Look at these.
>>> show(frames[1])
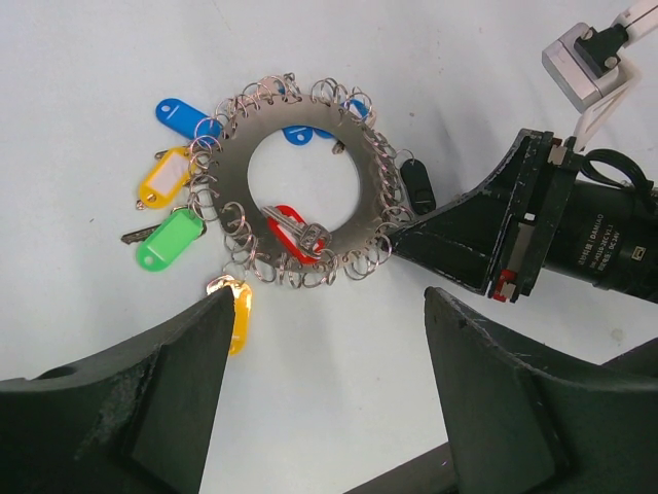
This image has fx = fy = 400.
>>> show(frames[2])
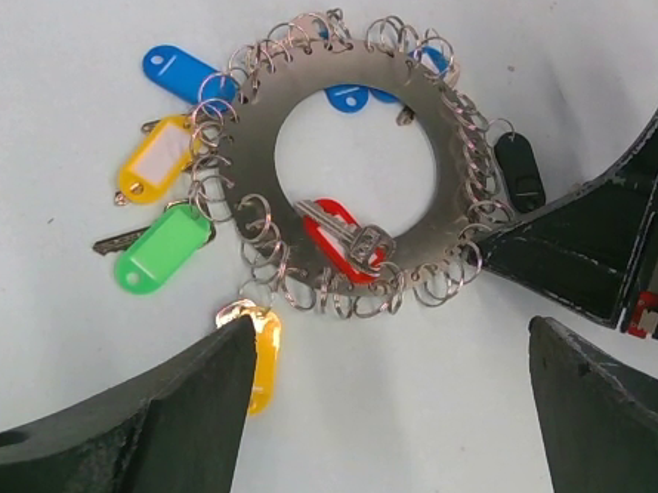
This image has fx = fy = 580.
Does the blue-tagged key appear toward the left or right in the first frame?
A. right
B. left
B. left
